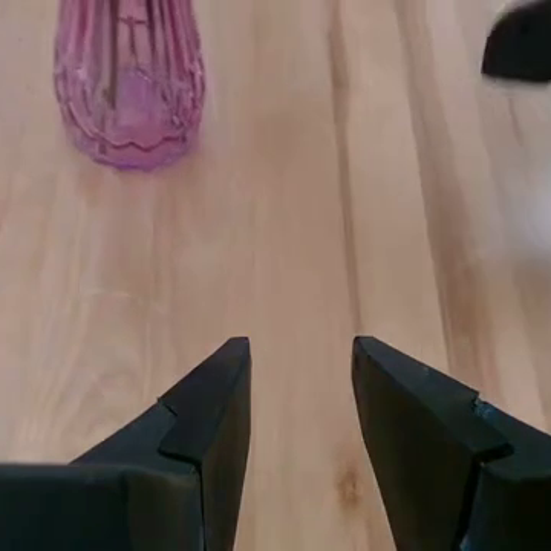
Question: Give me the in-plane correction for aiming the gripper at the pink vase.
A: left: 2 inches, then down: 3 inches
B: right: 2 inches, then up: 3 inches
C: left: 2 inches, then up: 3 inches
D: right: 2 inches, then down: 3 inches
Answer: C: left: 2 inches, then up: 3 inches

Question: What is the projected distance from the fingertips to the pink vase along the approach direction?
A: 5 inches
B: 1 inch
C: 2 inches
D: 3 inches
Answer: A: 5 inches

